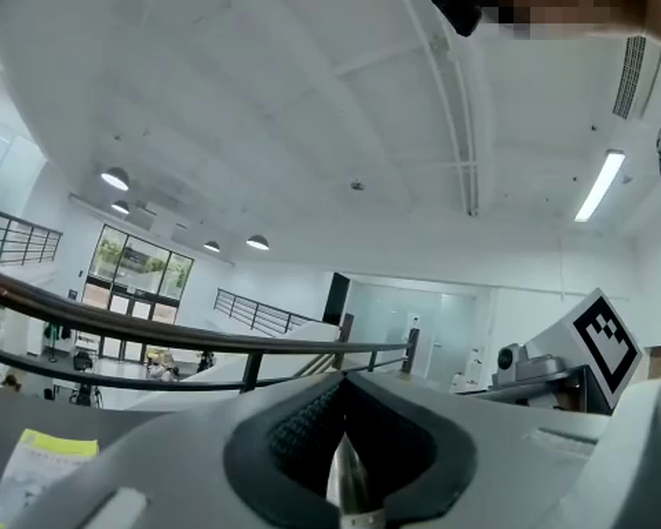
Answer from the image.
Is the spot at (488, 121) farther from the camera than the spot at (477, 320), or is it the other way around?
Depth comparison of the spot at (488, 121) and the spot at (477, 320): the farther is the spot at (477, 320).
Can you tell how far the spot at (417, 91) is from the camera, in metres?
From the lens, the spot at (417, 91) is about 1.82 metres away.
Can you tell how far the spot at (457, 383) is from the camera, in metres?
The distance between the lens and the spot at (457, 383) is 3.60 metres.
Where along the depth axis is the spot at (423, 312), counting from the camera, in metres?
From where the picture was taken, the spot at (423, 312) is about 5.05 metres away.
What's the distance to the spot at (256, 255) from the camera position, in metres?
Seen from the camera, the spot at (256, 255) lies at a depth of 6.43 metres.
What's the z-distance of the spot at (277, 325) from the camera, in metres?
Seen from the camera, the spot at (277, 325) lies at a depth of 5.39 metres.
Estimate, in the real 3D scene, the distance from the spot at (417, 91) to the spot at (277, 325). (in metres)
The real-world distance between the spot at (417, 91) and the spot at (277, 325) is approximately 5.59 metres.
